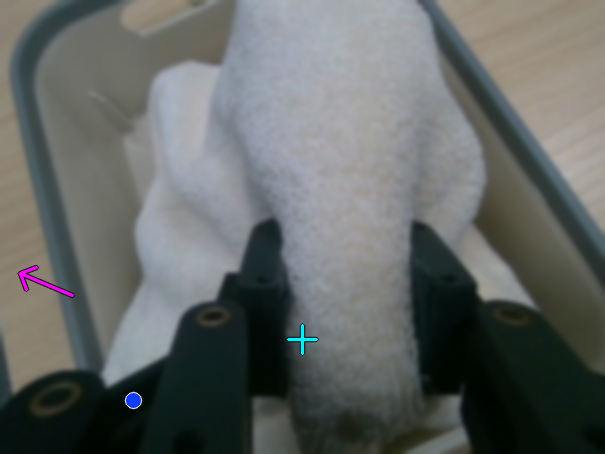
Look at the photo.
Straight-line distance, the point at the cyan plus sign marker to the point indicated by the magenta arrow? It comes to 10.4 inches.
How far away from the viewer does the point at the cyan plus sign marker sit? Around 3.4 inches.
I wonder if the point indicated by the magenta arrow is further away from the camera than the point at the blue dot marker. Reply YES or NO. YES
